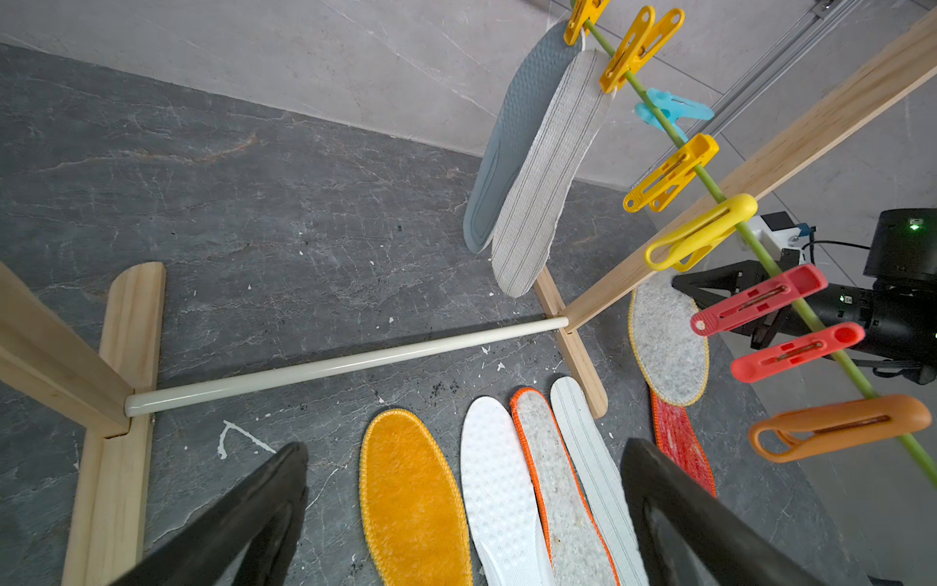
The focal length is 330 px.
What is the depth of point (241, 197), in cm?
34.9
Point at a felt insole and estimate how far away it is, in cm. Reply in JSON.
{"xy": [408, 491], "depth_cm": 26.6}
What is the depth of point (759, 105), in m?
0.620
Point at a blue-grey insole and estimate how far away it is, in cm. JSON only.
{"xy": [538, 76], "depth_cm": 28.9}
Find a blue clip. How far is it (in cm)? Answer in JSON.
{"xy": [675, 106], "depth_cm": 21.2}
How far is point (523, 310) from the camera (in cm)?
43.4
